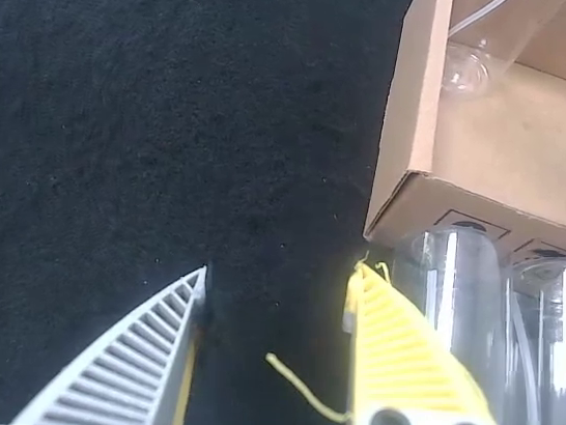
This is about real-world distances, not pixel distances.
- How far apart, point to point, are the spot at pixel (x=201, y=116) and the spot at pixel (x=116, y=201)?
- 2.4 inches or so.
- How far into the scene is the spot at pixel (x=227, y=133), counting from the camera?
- It's about 8.8 inches away.
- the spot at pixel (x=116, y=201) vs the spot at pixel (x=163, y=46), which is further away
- The spot at pixel (x=163, y=46) sits farther back.
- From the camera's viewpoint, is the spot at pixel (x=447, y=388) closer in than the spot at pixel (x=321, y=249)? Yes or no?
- yes
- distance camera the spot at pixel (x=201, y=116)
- It's roughly 8.9 inches from the lens.
